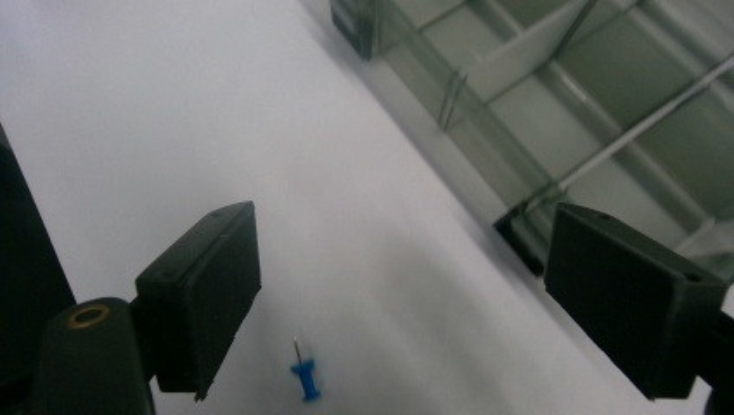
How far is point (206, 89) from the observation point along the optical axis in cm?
17.5

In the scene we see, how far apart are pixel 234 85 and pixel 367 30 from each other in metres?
0.067

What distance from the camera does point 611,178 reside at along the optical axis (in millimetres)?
157

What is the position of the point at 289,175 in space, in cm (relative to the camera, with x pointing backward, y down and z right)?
(-16.2, -1.4, -3.3)

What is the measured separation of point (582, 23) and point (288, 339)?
177 millimetres

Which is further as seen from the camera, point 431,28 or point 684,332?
point 431,28

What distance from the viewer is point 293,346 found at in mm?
144

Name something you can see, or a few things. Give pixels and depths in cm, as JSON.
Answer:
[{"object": "small blue push pin", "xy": [305, 379], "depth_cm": 13.9}]

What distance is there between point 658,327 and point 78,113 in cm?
22.2

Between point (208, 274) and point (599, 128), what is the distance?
167 millimetres

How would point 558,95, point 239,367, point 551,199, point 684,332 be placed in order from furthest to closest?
point 558,95, point 239,367, point 551,199, point 684,332

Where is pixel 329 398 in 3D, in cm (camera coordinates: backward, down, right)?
(-13.8, 7.1, -1.3)

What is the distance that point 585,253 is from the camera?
8.1cm

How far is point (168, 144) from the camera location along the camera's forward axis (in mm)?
167

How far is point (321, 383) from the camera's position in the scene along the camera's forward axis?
140mm

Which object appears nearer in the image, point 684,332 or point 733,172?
point 684,332

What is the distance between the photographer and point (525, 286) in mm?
147

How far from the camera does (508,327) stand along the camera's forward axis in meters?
0.143
